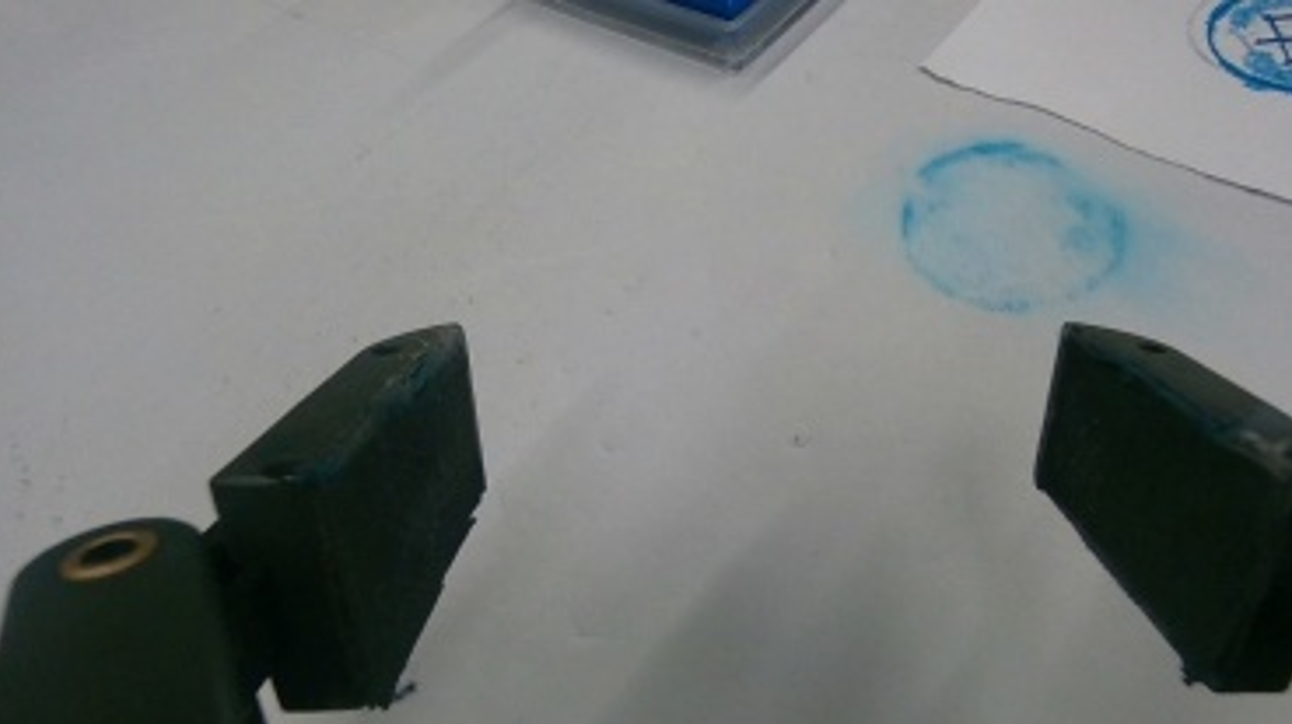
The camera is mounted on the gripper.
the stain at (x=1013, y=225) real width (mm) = 47
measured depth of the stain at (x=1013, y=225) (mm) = 160
